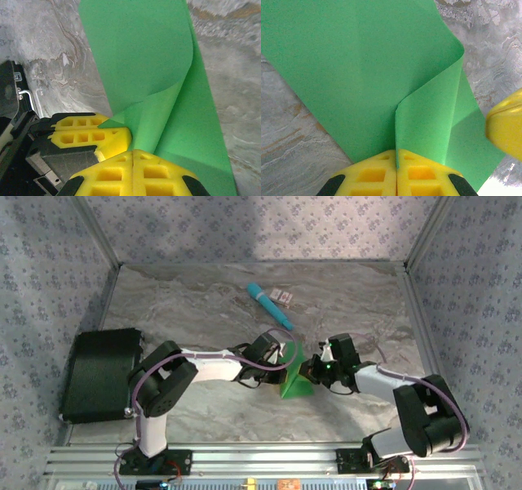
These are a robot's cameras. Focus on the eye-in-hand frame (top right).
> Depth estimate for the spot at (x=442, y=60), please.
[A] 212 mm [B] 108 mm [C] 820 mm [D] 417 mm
B
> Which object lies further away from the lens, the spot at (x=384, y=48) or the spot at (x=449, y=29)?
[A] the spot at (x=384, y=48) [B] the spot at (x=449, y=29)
B
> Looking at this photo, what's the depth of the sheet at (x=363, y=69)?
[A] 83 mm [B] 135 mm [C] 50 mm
A
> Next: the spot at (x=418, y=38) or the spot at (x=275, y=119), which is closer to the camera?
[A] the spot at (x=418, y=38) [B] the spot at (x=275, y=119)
B
